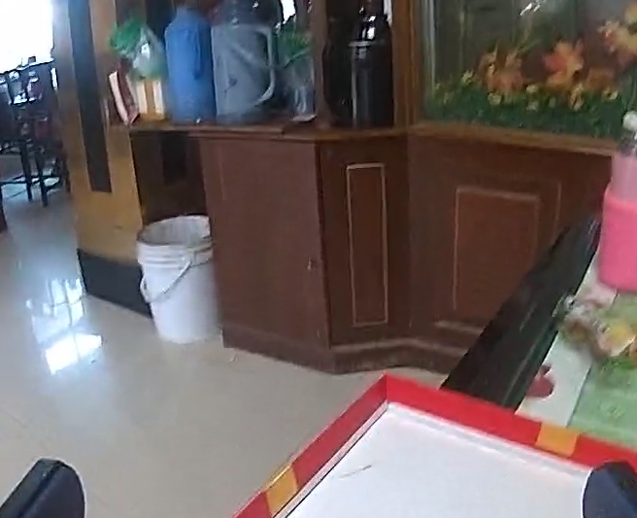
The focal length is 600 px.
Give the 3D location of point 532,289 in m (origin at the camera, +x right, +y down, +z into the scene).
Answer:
(0.229, 0.031, 0.614)

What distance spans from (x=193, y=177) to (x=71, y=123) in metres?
0.539

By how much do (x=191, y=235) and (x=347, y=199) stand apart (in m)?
0.677

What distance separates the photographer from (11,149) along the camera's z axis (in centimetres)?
397.5

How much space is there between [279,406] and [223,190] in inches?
25.62

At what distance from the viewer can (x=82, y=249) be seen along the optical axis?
7.797 feet

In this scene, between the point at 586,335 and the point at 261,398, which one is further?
the point at 261,398

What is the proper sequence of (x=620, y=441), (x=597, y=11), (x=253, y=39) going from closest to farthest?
(x=620, y=441)
(x=597, y=11)
(x=253, y=39)

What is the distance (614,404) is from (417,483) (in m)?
0.188

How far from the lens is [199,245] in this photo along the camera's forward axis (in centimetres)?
193.6

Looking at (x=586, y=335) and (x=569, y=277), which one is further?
(x=569, y=277)

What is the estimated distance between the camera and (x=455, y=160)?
1522mm

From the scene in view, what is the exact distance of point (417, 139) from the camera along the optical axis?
1554 millimetres

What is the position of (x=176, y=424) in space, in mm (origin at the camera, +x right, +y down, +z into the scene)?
(-404, 462, 1614)

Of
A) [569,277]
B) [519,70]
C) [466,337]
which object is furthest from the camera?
[466,337]

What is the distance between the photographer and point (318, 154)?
1.553 metres

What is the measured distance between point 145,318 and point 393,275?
3.355 feet

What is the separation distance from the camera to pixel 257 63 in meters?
1.580

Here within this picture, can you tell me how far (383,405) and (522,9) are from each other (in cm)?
130.5

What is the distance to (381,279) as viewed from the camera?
67.74 inches

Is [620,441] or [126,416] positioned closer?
[620,441]

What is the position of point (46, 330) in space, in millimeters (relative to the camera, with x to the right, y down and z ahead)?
(-1065, 270, 2158)

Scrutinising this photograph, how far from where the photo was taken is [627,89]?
1.307 m
